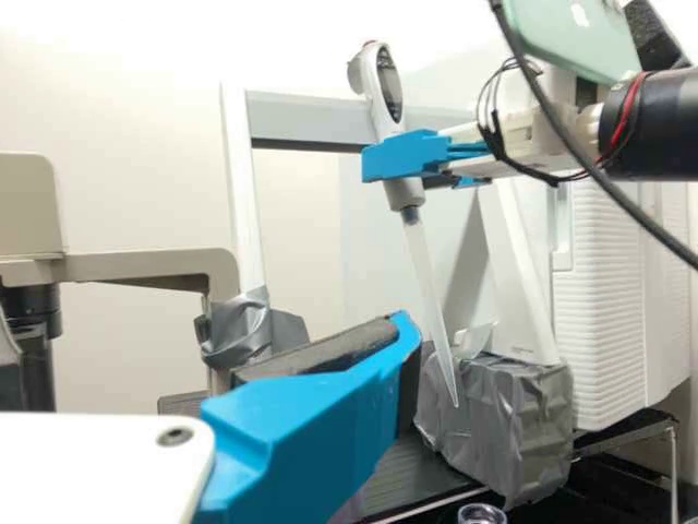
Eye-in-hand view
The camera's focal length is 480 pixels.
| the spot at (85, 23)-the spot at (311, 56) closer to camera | The spot at (85, 23) |
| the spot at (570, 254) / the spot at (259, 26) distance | 92.5 centimeters |
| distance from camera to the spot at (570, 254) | 49.5 centimeters |
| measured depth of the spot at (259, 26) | 110.9 centimeters |
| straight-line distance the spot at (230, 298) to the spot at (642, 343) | 47.2 centimeters |
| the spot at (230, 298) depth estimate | 36.7 centimeters |
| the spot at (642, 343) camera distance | 55.4 centimeters |
